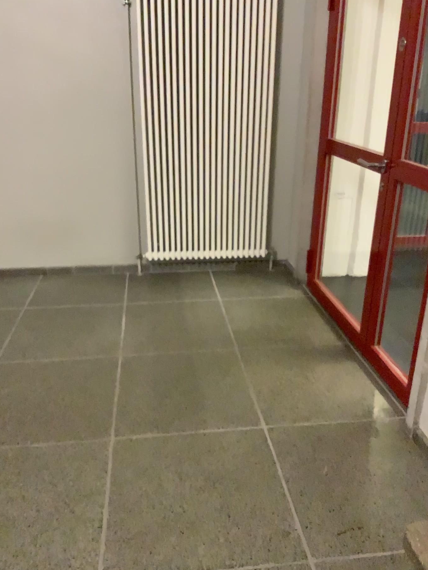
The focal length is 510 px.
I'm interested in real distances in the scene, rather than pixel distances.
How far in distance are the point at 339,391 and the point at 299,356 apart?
1.26ft

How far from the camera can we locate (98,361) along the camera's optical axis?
2803 millimetres

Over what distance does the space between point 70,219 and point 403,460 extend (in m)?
2.92

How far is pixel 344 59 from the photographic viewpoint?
3373mm

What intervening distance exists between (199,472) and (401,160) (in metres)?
1.71

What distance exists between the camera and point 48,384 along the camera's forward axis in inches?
101

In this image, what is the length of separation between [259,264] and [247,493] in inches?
98.0

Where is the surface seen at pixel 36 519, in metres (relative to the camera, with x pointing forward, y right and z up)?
(1.79, -0.63, -0.83)

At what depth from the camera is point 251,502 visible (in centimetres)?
187

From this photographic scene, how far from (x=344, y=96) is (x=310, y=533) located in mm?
2817

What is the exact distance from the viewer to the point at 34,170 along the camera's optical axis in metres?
3.75

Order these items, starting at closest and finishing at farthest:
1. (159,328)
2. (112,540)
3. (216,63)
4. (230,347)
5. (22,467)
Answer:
(112,540), (22,467), (230,347), (159,328), (216,63)

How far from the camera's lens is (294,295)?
3.73m

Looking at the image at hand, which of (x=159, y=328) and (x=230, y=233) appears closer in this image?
(x=159, y=328)

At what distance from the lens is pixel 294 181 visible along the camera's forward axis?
3.99 metres

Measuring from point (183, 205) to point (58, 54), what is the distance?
1360 mm

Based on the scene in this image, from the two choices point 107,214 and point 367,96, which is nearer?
point 367,96

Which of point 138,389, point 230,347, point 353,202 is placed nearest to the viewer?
point 138,389

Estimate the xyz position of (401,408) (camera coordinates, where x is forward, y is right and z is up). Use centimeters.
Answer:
(238, 88, -58)

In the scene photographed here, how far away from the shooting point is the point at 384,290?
275cm

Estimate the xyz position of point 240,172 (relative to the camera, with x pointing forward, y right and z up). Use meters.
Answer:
(3.85, 0.20, 0.86)

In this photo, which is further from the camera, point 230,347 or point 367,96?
point 367,96

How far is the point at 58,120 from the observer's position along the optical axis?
3.65 meters
